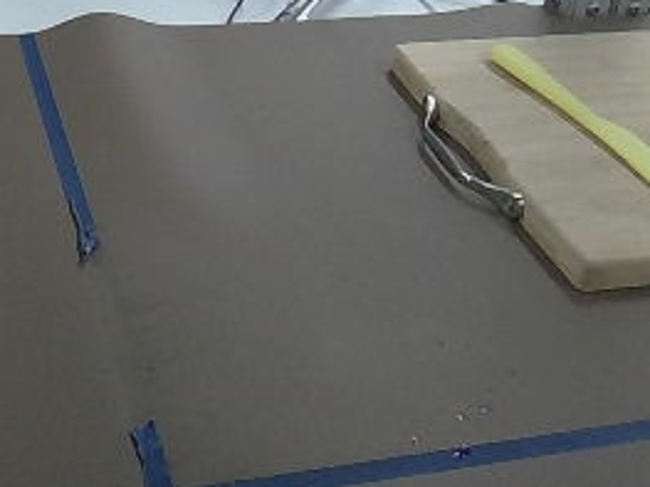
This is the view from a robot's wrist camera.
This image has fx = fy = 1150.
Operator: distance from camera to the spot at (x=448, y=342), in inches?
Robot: 19 inches
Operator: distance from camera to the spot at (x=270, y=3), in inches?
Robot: 42 inches
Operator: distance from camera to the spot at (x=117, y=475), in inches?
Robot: 16 inches
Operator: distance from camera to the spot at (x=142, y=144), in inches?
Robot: 24 inches
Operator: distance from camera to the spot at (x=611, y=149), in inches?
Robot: 24 inches
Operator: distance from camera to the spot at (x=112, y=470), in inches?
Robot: 16 inches
